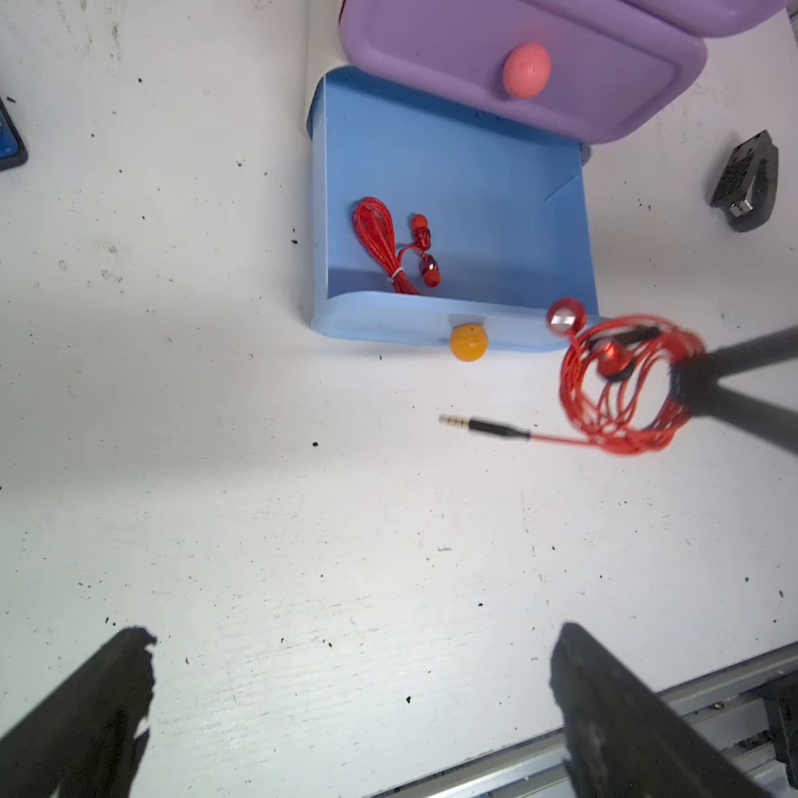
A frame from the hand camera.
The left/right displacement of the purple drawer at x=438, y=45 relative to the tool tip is 0.045 meters right.
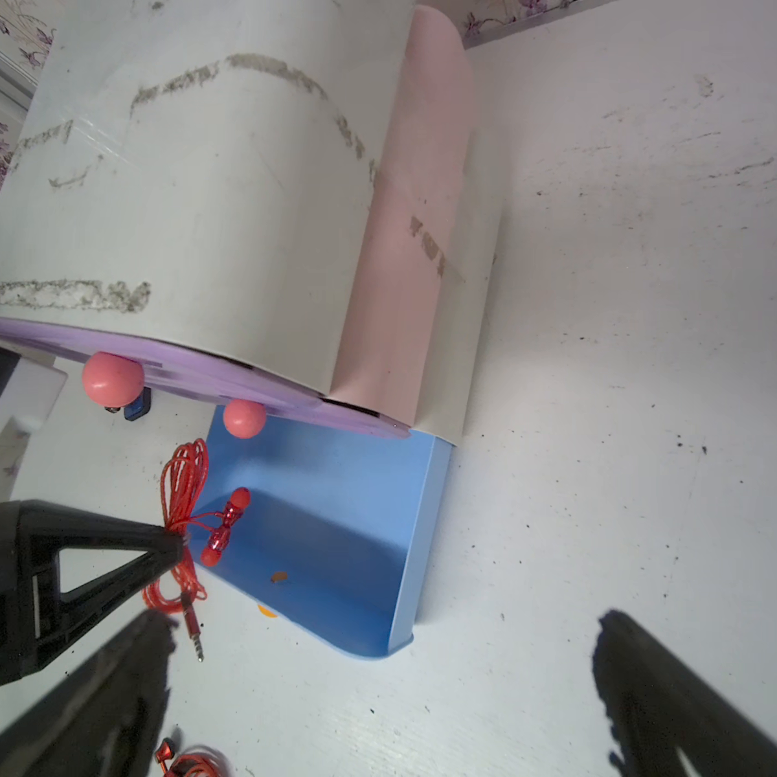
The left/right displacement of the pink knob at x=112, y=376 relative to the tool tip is 0.109 meters left.
